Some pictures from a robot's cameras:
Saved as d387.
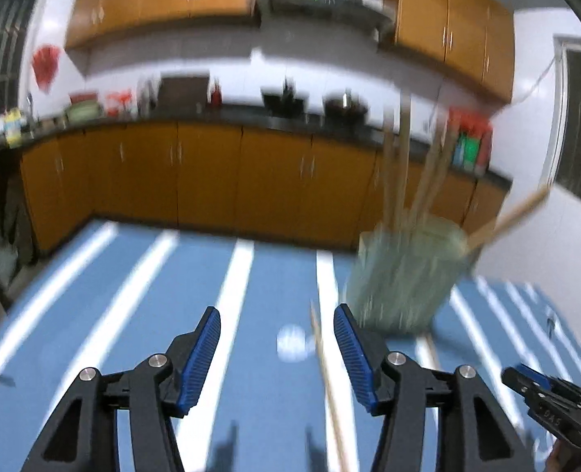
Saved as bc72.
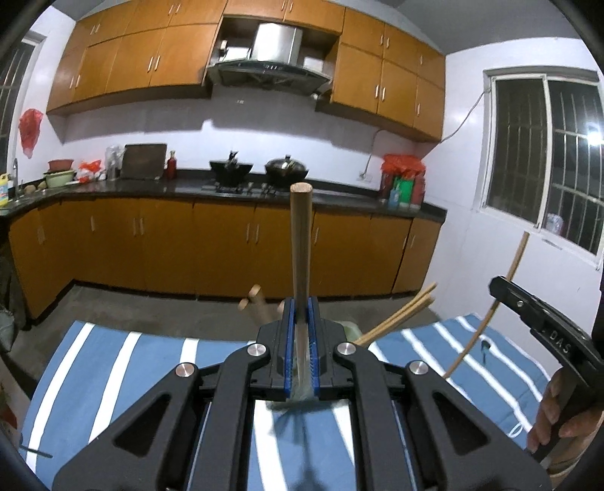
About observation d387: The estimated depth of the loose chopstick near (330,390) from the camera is 223 mm.
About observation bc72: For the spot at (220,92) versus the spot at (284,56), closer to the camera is the spot at (284,56).
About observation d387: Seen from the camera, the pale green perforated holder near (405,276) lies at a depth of 242 mm.
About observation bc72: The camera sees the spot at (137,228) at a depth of 1217 mm.
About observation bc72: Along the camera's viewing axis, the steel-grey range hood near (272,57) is 1253 mm out.
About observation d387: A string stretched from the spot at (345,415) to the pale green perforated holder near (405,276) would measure 155 mm.
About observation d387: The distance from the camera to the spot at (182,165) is 1353 mm.
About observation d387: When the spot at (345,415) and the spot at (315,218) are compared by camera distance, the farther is the spot at (315,218).
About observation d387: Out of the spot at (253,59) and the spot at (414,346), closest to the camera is the spot at (414,346).
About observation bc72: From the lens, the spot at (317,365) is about 71 mm away.
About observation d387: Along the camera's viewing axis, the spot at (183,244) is 394 mm out.
